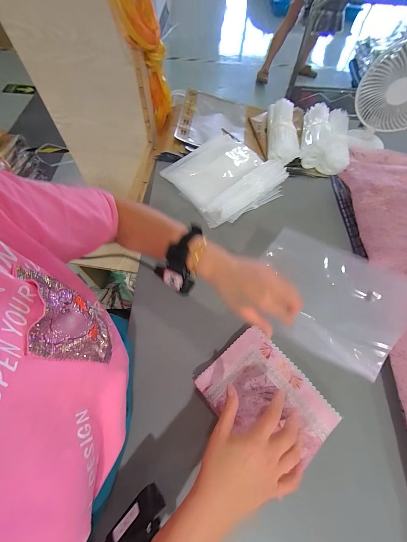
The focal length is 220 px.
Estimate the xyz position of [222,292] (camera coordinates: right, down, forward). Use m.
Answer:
(0.029, 0.033, 0.342)

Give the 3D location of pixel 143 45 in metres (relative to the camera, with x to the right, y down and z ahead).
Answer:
(-0.128, -0.479, 0.472)

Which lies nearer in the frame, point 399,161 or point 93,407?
point 93,407

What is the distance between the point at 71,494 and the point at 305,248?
43.0cm

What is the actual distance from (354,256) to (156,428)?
1.408 ft

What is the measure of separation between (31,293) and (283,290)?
0.988ft

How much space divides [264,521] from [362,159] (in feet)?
3.255

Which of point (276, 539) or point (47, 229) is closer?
point (47, 229)

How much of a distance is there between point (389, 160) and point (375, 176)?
0.197 m

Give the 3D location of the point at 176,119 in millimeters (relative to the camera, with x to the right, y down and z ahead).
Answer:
(-84, -469, 686)

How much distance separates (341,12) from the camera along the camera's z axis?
4.813ft

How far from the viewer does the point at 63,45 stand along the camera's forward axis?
1.711 feet

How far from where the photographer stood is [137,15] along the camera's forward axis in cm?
42.4

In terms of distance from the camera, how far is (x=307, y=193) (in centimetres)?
69.6

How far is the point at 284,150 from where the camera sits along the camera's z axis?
0.596 metres

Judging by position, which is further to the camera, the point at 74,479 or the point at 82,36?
the point at 82,36

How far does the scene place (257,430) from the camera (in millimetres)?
286

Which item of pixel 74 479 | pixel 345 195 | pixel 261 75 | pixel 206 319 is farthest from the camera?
pixel 261 75

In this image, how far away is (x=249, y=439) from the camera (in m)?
0.280

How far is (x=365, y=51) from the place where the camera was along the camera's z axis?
69.70 inches

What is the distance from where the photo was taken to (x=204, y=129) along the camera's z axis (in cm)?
70.8

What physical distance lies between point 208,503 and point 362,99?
903 mm

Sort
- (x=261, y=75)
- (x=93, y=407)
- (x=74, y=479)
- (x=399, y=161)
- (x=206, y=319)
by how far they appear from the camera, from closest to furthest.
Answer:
(x=74, y=479) < (x=93, y=407) < (x=206, y=319) < (x=399, y=161) < (x=261, y=75)
